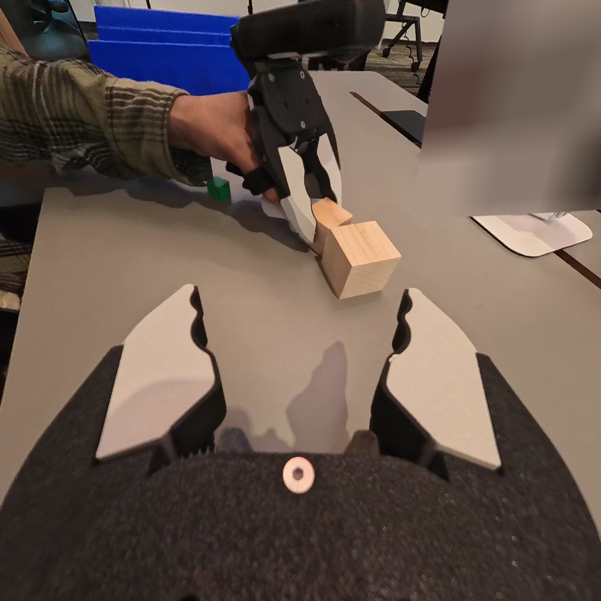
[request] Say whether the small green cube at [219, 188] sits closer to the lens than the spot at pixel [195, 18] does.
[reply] yep
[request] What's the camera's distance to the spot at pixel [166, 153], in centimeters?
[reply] 25.0 centimeters
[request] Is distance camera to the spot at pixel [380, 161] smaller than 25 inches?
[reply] yep
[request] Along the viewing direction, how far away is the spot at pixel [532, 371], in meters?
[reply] 0.229 meters
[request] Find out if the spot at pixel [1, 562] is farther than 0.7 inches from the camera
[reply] yep
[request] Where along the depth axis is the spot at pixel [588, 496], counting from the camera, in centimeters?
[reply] 17.7 centimeters
